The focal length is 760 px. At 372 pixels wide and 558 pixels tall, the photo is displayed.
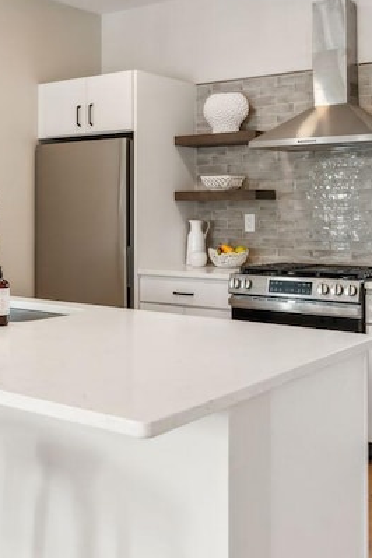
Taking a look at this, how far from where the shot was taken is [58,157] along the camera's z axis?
14.8 ft

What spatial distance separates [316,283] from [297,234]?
2.72 ft

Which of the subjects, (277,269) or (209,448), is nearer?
(209,448)

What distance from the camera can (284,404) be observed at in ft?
5.47

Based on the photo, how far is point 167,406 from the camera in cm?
124

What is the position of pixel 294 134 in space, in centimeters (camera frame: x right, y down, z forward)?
(55, -74, 386)

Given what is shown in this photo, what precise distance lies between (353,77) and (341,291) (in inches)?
48.9

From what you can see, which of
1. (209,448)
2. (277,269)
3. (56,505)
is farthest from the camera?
(277,269)

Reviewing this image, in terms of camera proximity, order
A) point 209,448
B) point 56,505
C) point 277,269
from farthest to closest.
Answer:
point 277,269 → point 56,505 → point 209,448

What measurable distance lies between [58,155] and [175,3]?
1.26 metres

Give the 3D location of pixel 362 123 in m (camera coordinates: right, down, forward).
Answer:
(0.87, -0.77, 3.73)

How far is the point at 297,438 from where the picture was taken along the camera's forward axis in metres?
1.72

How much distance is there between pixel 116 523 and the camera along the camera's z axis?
65.5 inches

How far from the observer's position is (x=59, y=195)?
450 centimetres

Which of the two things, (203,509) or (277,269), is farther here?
(277,269)

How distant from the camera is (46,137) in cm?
463

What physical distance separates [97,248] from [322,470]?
107 inches

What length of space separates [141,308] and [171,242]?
1.54 ft

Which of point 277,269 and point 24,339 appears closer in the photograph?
point 24,339

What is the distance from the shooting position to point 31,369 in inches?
59.7

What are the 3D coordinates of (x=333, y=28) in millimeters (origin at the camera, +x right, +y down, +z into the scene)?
(786, -1339, 3968)

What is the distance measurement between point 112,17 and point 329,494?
13.1 ft

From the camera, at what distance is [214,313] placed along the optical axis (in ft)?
13.6
